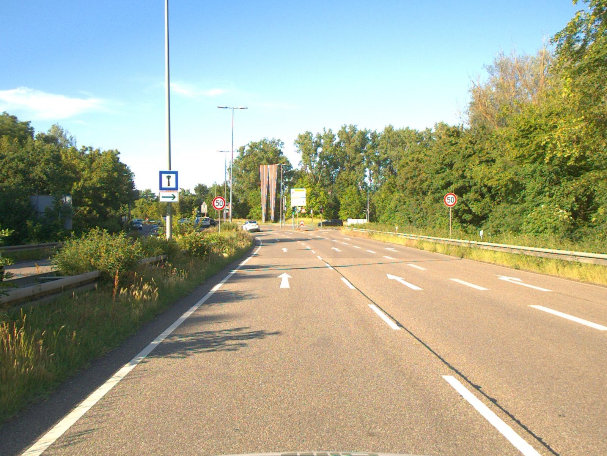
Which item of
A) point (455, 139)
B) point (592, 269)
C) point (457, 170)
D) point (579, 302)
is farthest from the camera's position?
point (455, 139)

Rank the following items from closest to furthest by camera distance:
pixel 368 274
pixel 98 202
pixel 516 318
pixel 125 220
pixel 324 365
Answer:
1. pixel 324 365
2. pixel 516 318
3. pixel 368 274
4. pixel 98 202
5. pixel 125 220

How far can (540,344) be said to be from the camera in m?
8.25

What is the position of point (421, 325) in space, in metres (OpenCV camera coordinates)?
(1.86, 1.47, 9.70)

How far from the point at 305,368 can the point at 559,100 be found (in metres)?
33.4

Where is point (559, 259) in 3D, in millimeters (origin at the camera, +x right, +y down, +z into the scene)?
(8195, 970, 19743)

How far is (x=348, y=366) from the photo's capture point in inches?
272

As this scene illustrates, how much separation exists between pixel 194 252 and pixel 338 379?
14.4 m

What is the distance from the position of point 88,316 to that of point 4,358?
95.6 inches

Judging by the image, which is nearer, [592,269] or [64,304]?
[64,304]

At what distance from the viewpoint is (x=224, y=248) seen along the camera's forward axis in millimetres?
28679

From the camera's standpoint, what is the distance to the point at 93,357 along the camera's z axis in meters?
6.99

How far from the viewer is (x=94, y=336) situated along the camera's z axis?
24.6ft

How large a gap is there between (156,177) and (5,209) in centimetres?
2460

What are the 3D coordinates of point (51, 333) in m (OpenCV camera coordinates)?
(-2.76, 1.09, 6.67)

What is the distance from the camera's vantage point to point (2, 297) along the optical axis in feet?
21.5

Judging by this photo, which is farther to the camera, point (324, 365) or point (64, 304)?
point (64, 304)

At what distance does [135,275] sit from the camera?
11400mm

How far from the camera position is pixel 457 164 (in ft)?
153

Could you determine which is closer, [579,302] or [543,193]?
[579,302]

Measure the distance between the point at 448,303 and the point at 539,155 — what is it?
22146mm

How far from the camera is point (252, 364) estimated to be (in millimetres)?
6845

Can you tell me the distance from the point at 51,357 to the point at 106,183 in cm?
5578
